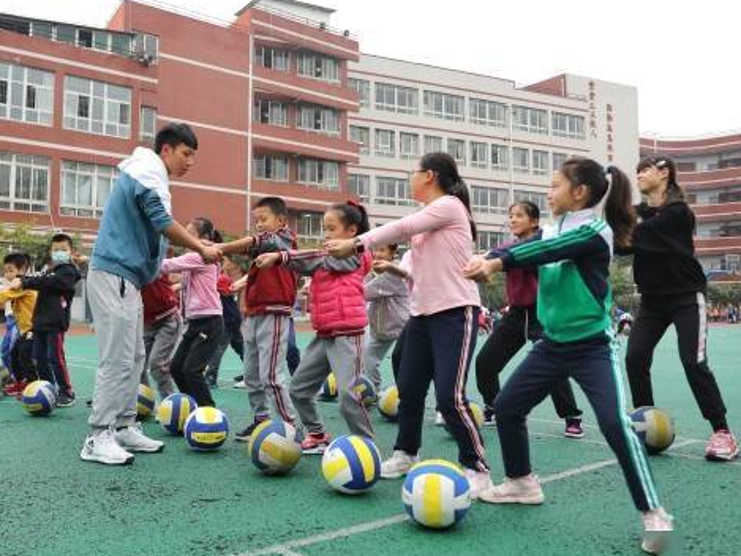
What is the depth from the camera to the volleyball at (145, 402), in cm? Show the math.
Edges: (144, 383), (142, 421)
True span across the line of sight: about 35.9 cm
Span in the image = sqrt((144 - 142)^2 + (421 - 383)^2) = 38 px
Focal length: about 740 px
Depth = focal length * true span / span in the image = 740 * 35.9 / 38 = 699.1 cm
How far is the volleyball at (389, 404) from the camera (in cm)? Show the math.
Edges: (391, 386), (391, 421)
True span across the line of sight: about 35.0 cm
Span in the image = 421 - 386 = 35 px
Depth = focal length * true span / span in the image = 740 * 35.0 / 35 = 740.0 cm
